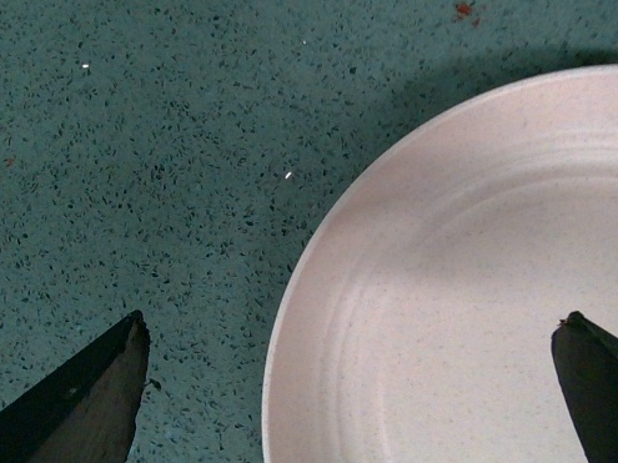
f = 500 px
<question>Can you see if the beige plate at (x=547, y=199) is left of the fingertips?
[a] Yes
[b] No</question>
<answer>[b] No</answer>
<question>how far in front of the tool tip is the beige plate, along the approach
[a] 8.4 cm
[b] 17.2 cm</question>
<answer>[a] 8.4 cm</answer>
